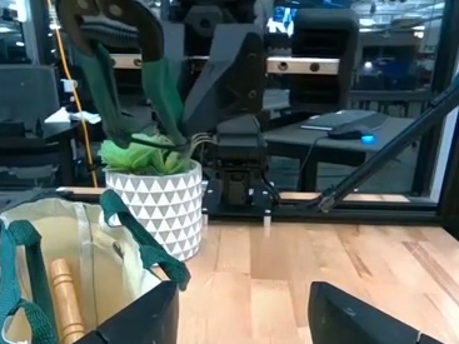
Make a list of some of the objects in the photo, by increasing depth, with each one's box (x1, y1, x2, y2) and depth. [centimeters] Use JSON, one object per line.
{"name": "white patterned plant pot", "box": [106, 161, 205, 261], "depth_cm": 52.9}
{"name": "green plant", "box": [99, 134, 191, 176], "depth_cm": 53.1}

